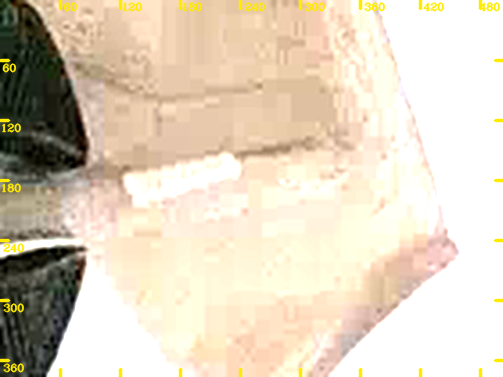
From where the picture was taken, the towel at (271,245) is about 38.7 centimetres away.
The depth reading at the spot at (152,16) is 30.8 centimetres.
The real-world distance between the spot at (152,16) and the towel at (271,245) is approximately 13.3 centimetres.
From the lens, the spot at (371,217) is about 40.6 centimetres away.
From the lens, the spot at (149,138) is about 31.7 centimetres away.
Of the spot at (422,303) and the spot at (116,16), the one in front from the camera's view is the spot at (116,16).
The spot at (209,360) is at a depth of 38.5 centimetres.
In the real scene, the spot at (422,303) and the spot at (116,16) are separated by 26.2 centimetres, point to point.
